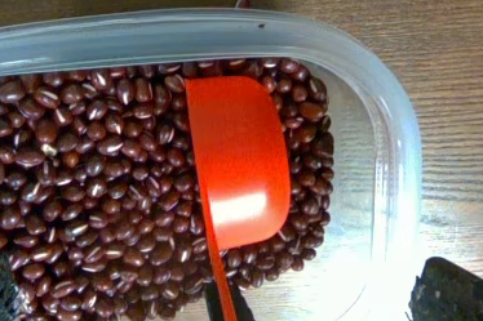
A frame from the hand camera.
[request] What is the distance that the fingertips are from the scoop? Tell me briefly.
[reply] Distance from the fingertips to the scoop: 1.5 in.
